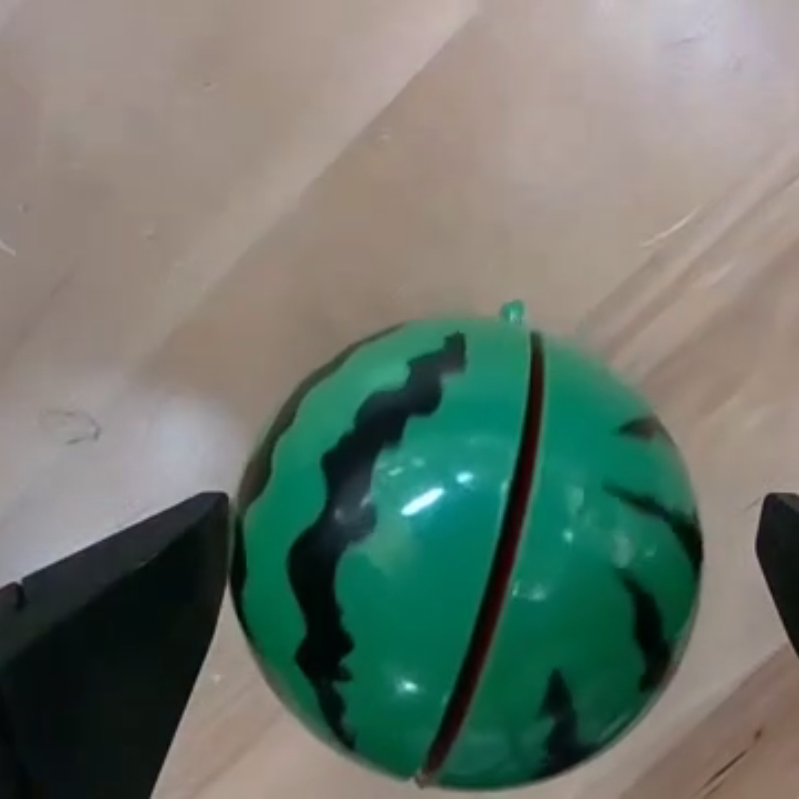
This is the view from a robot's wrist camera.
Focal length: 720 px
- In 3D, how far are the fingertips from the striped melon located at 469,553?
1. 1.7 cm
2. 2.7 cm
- 2. 2.7 cm
